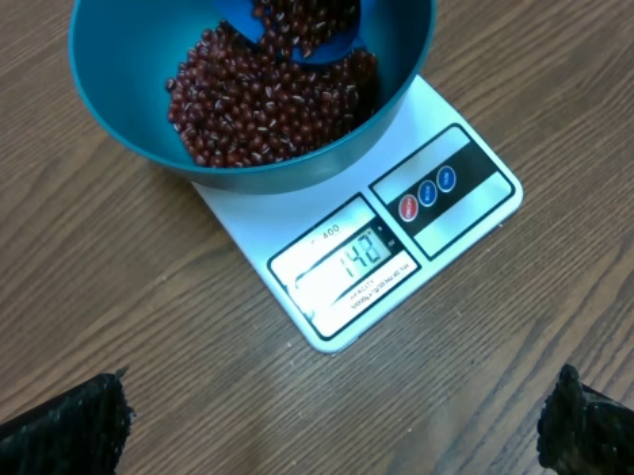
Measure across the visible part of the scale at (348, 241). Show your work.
Real size ~ 15.1 cm
Edges: (259, 274), (466, 122)
Size in pixels = sqrt((466 - 259)**2 + (274 - 122)**2) = 257 px
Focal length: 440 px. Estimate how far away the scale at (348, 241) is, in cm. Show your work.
Distance from the camera = focal length * real size / size in pixels = 440 * 15.1 / 257 = 25.9 cm
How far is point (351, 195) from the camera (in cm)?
25.4
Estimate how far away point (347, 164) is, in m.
0.210
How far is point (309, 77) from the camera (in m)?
0.236
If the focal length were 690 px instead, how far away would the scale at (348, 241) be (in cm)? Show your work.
Distance from the camera = focal length * real size / size in pixels = 690 * 15.1 / 257 = 40.5 cm
